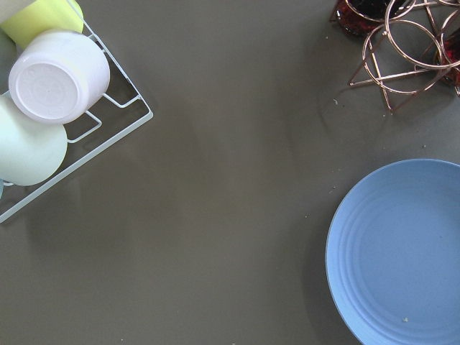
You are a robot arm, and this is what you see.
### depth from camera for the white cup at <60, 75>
256 millimetres

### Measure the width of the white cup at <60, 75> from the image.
67 millimetres

